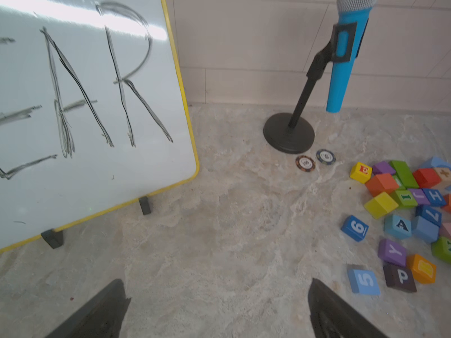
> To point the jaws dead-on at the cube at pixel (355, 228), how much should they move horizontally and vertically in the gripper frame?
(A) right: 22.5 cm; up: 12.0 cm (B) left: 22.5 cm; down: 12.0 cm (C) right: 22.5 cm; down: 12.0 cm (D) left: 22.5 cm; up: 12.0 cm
C
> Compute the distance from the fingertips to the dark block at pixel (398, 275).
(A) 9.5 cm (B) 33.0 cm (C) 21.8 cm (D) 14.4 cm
B
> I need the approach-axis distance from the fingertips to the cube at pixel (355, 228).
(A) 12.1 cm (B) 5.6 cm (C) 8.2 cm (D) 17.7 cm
D
